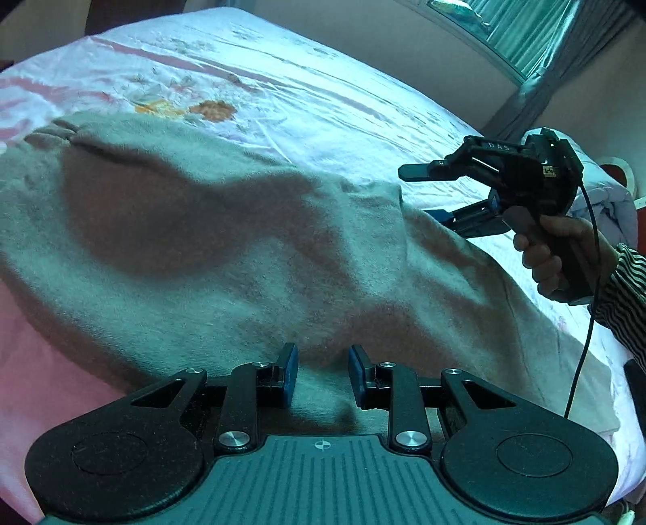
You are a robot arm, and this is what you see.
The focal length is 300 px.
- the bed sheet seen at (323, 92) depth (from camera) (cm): 48.4
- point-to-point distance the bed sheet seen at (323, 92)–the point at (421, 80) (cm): 128.3
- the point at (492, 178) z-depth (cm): 23.0
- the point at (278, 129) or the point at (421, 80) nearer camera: point at (278, 129)
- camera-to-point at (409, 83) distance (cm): 137.7
